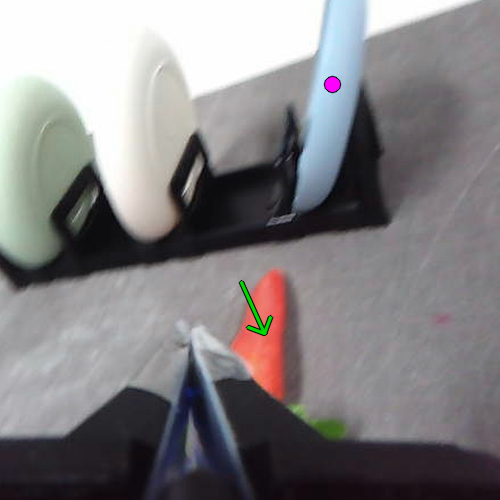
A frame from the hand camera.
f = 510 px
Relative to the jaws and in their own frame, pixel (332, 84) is 90 mm to the right, 48 mm up and 222 mm forward.
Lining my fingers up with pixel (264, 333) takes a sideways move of 50 mm to the right.
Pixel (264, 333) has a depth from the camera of 345 mm.
